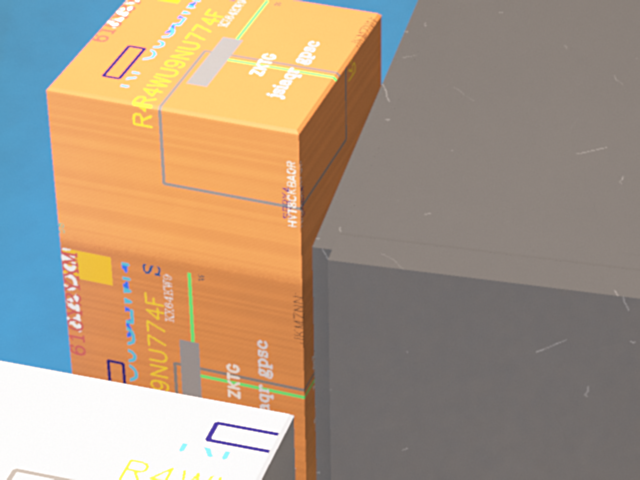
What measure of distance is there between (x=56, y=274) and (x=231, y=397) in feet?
5.896

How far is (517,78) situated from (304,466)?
9.69 inches

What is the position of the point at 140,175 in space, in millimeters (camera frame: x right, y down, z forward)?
(-47, -17, 615)

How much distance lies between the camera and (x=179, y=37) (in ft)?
2.072

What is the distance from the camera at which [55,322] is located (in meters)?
2.356

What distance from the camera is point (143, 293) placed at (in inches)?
25.07

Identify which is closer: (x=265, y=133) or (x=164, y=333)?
(x=265, y=133)

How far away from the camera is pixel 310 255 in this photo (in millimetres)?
619

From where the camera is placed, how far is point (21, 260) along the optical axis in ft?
8.032

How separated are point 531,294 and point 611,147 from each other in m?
0.045

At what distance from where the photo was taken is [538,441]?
0.388 metres

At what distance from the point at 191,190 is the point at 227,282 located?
0.029 meters

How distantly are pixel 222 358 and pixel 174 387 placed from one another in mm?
20

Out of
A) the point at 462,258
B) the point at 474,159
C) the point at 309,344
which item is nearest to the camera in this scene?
the point at 462,258

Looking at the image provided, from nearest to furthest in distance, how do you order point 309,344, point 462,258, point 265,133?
point 462,258
point 265,133
point 309,344

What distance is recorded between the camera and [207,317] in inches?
24.94

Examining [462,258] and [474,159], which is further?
[474,159]

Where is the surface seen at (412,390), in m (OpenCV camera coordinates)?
(0.015, 0.025, 0.388)

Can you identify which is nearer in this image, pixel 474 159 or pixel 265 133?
pixel 474 159

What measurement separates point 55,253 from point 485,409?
2094 millimetres

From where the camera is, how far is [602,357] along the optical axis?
0.375 m

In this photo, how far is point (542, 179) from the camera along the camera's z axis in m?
0.398

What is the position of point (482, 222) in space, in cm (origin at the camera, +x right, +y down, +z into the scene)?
(2.7, -0.3, 38.7)
